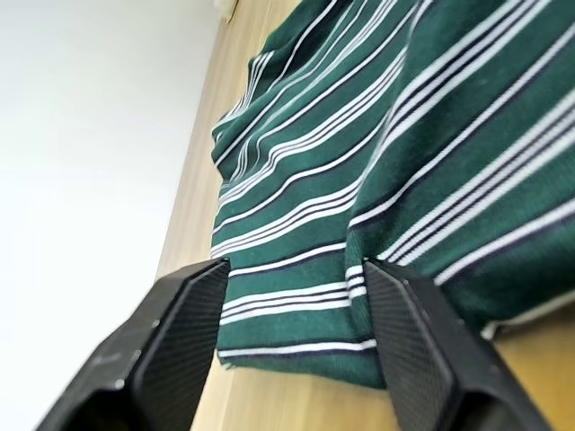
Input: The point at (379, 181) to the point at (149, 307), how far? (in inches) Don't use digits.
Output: Three inches.
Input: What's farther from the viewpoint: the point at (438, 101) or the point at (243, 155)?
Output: The point at (243, 155).
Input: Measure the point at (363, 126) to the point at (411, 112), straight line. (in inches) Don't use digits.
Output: Two inches.
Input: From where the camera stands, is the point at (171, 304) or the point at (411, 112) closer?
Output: The point at (171, 304).
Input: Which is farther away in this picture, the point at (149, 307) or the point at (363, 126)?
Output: The point at (363, 126).
